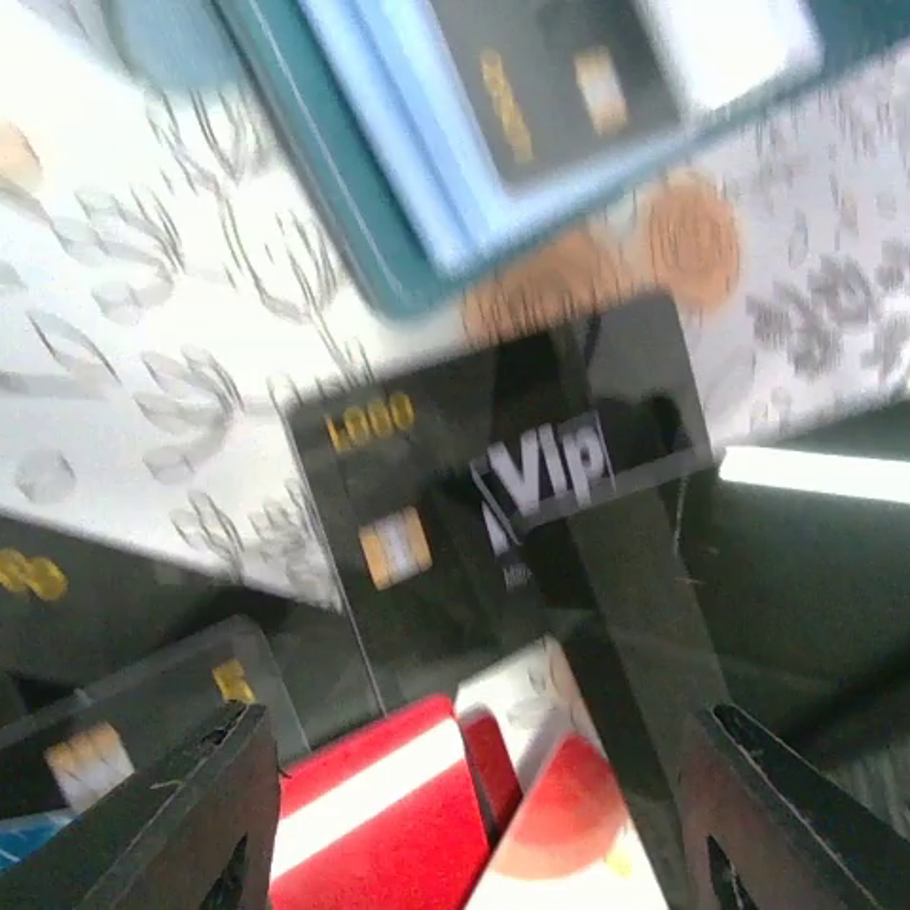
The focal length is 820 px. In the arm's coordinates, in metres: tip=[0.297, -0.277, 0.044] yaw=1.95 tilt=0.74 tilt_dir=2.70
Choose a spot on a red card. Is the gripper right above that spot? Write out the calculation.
Red card: at (383, 829)
Where the gripper would land: (349, 685)
Offset right in the image: about 0.006 m
Offset up in the image: about -0.024 m
Image right, in the arm's axes = (cos(yaw), sin(yaw)) = (cos(1.95), sin(1.95)) = (-0.370, 0.929)
Image up, in the arm's axes = (-sin(yaw), cos(yaw)) = (-0.929, -0.370)
Move = offset right * image right + offset up * image up = 0.006 * (-0.370, 0.929) + (-0.024) * (-0.929, -0.370) = (0.020, 0.014) m
Goal = tip + move = (0.297, -0.277) + (0.020, 0.014) = (0.317, -0.263) m
Length of the move = sqrt(0.020^2 + 0.014^2) = 0.024 m
Lined up (within 0.02 m)? 0.024 >= 0.02, so no
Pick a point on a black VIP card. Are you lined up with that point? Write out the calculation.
Black VIP card: at (562, 74)
Where the gripper would land: (349, 685)
Offset right in the image: about 0.032 m
Offset up in the image: about 0.098 m
Image right, in the arm's axes = (cos(yaw), sin(yaw)) = (cos(1.95), sin(1.95)) = (-0.370, 0.929)
Image up, in the arm's axes = (-sin(yaw), cos(yaw)) = (-0.929, -0.370)
Move = offset right * image right + offset up * image up = 0.032 * (-0.370, 0.929) + 0.098 * (-0.929, -0.370) = (-0.103, -0.007) m
Goal = tip + move = (0.297, -0.277) + (-0.103, -0.007) = (0.194, -0.284) m
Length of the move = sqrt((-0.103)^2 + (-0.007)^2) = 0.103 m
Lined up (within 0.02 m)? 0.103 >= 0.02, so no
